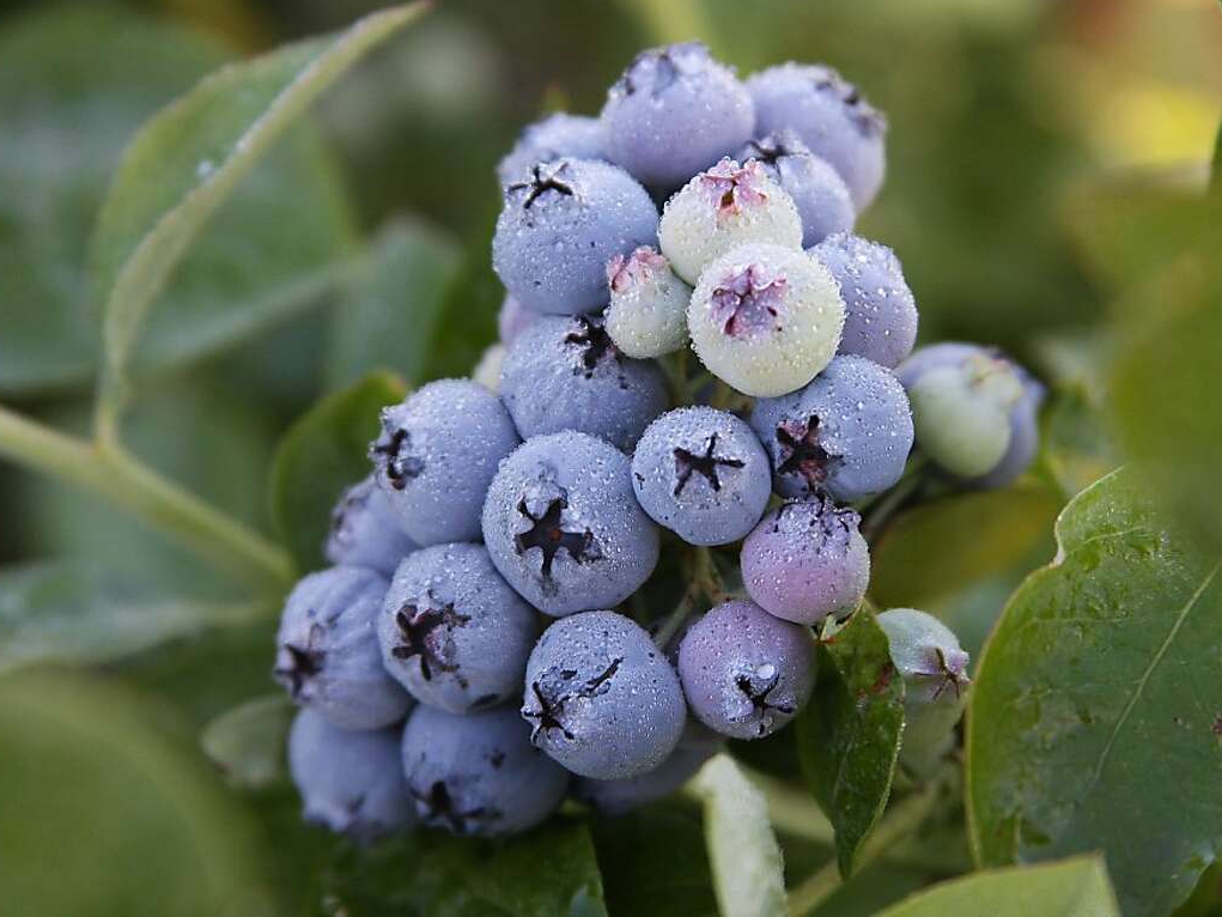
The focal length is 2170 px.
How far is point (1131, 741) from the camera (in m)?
0.182
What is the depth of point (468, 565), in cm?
18.3
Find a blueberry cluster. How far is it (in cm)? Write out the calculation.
Pixel: (631, 463)
Edges: (368, 837), (873, 113)
Size in the image = sqrt((873 - 368)^2 + (837 - 113)^2) = 883 px
Actual size: about 7.5 cm
Depth = focal length * actual size / size in the image = 2170 * 7.5 / 883 = 18.4 cm
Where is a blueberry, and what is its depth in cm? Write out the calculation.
Pixel: (569, 524)
Edges: (527, 441), (608, 606)
Size in the image = sqrt((608 - 527)^2 + (606 - 441)^2) = 184 px
Actual size: about 1.5 cm
Depth = focal length * actual size / size in the image = 2170 * 1.5 / 184 = 17.7 cm
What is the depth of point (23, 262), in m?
0.295
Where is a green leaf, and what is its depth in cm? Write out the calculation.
Pixel: (204, 171)
Edges: (103, 399), (415, 1)
Size in the image = sqrt((415 - 103)^2 + (399 - 1)^2) = 506 px
Actual size: about 5.3 cm
Depth = focal length * actual size / size in the image = 2170 * 5.3 / 506 = 22.7 cm
